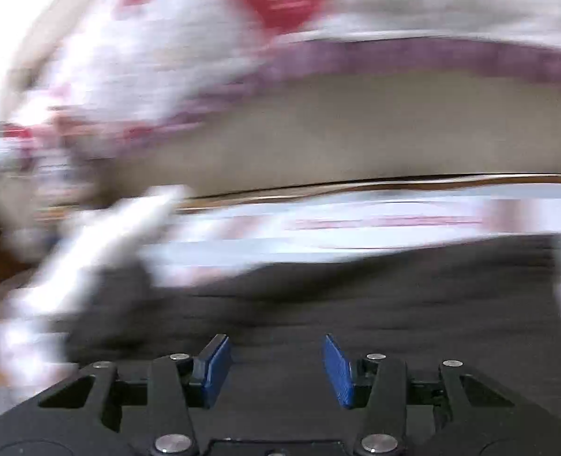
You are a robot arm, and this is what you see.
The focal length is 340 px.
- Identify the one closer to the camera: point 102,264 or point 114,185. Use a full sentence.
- Of point 102,264 and point 114,185, the lower depth value goes to point 102,264.
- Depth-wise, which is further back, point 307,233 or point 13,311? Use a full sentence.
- Of point 307,233 and point 13,311, the more remote from the camera is point 13,311.
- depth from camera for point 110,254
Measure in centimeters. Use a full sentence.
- The distance between the camera and point 110,254 comes out to 62.8 centimetres.
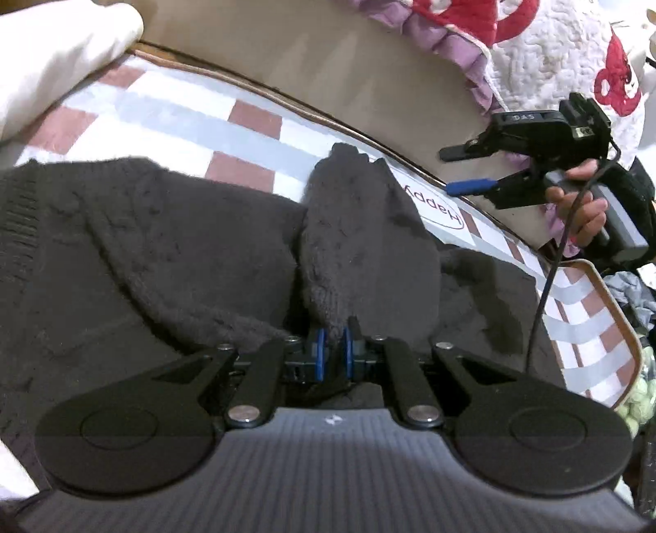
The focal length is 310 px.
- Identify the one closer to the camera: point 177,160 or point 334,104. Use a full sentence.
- Of point 177,160 and point 334,104, the lower depth value goes to point 177,160.
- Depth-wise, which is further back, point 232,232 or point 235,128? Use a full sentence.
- Of point 232,232 and point 235,128, the more remote from the camera is point 235,128.
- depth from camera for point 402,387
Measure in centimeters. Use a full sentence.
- The distance between the camera and point 402,387 comes out to 7.1 centimetres.
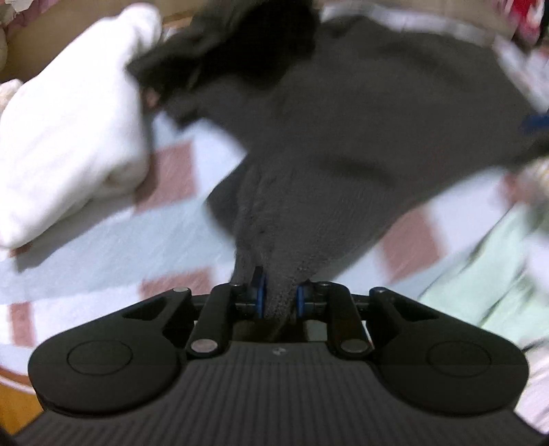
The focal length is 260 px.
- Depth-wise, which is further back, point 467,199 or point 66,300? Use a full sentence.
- Of point 467,199 and point 66,300, the more remote from the camera is point 467,199.
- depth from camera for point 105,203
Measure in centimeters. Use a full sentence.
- The distance between the camera and point 105,203 comes out to 22.3 centimetres.
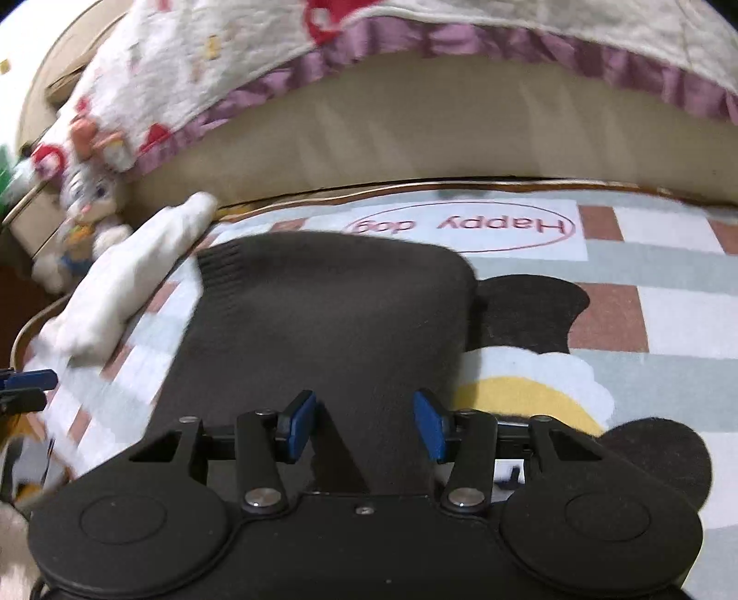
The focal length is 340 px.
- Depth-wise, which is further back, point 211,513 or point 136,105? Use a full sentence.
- Of point 211,513 and point 136,105, the more remote from the camera is point 136,105.
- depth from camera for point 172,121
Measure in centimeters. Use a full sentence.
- The distance between the camera and point 172,121 comes out to 51.5 centimetres.
